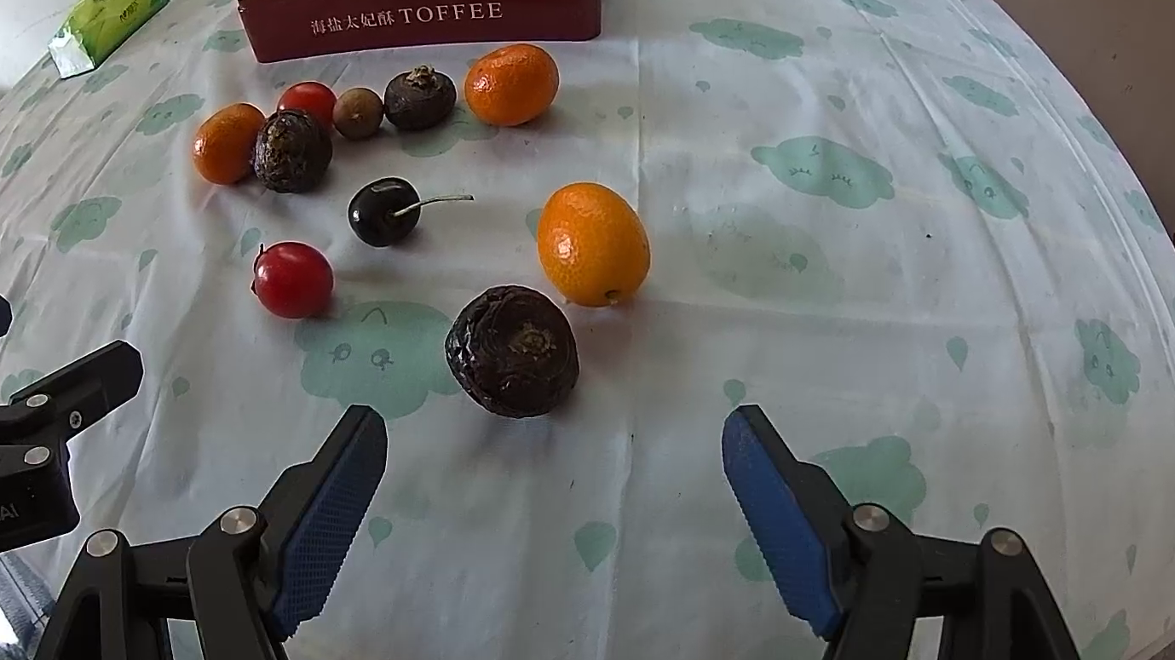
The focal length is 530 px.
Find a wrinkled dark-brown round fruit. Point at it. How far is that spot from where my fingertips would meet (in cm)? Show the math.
Where the fingertips would meet: pixel (559, 417), depth ≈ 12.9 cm
Wrinkled dark-brown round fruit: pixel (508, 347), depth ≈ 14.3 cm
Ahead = object depth - fingertip depth = 14.3 - 12.9 = 1.4 cm
Right of the fingertips ≈ -1.4 cm
Down from the fingertips ≈ -1.6 cm
Total distance = sqrt(ahead^2 + right^2 + down^2) = sqrt(1.4^2 + (-1.4)^2 + (-1.6)^2) = 2.5 cm
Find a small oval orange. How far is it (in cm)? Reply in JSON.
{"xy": [508, 85], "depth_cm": 21.1}
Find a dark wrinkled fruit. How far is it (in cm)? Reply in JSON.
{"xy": [418, 100], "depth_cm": 22.6}
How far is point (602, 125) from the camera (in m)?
0.235
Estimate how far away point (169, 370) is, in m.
0.162
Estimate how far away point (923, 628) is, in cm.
10.3
